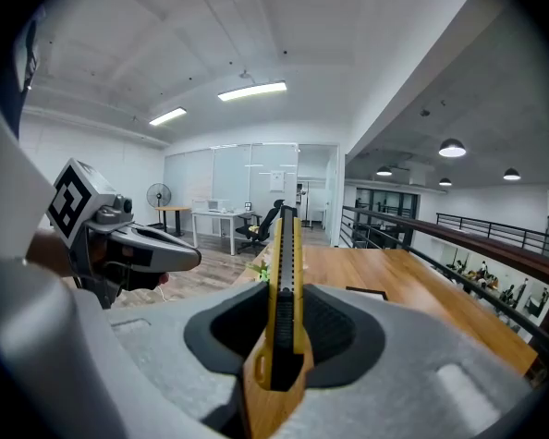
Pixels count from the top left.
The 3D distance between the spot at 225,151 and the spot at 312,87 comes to 2.57 m.
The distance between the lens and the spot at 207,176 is 3.60 m.
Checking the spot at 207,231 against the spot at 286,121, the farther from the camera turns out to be the spot at 207,231.
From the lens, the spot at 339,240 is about 3.03 m away.
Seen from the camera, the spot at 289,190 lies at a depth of 3.15 m.
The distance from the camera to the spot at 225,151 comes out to 3.39 m.
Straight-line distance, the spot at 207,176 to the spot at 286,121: 2.50 m.
